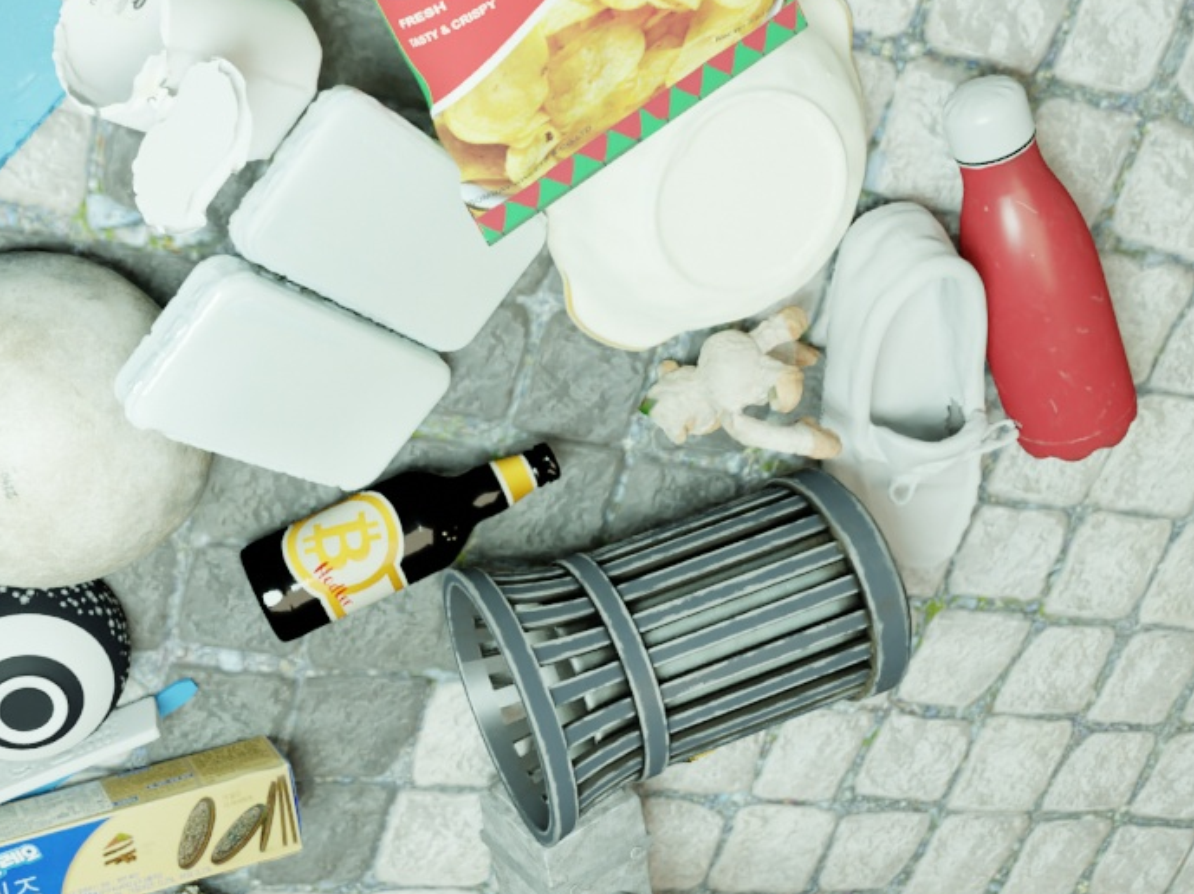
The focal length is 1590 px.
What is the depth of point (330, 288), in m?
0.765
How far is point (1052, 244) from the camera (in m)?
0.863
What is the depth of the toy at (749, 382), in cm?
89.2
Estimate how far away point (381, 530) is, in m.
0.856
